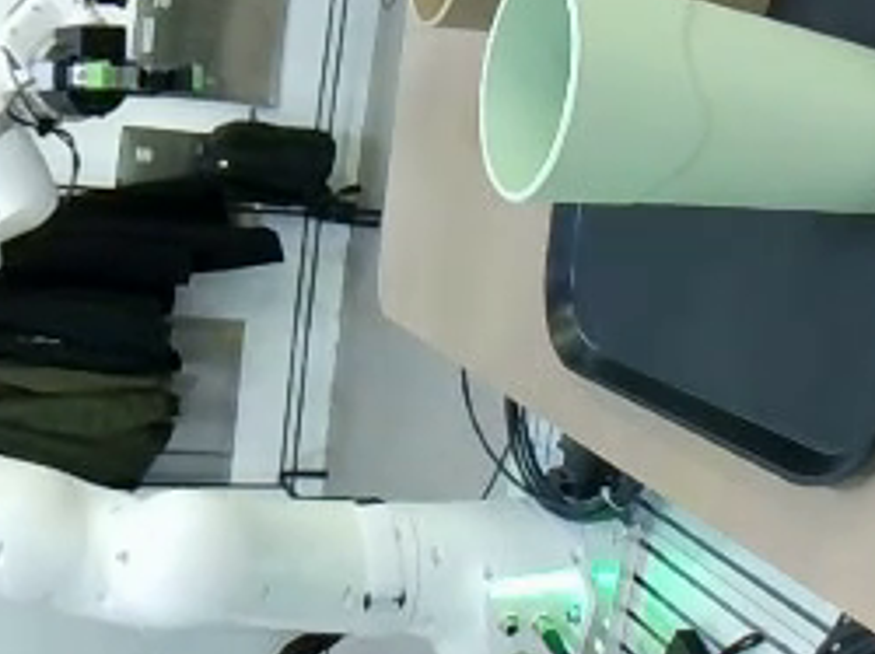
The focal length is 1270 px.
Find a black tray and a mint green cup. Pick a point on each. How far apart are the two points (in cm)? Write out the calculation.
Black tray: at (747, 323), depth ≈ 59.3 cm
Mint green cup: at (631, 92), depth ≈ 41.0 cm
Gap in the image plane ≈ 10.3 cm
Depth gap = 59.3 - 41.0 = 18.3 cm
Total distance = √(gap in the image plane² + depth gap²) = √(10.3² + 18.3²) = 21.0 cm
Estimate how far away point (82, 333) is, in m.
3.80
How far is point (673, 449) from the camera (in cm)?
65.1
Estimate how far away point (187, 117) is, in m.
4.11
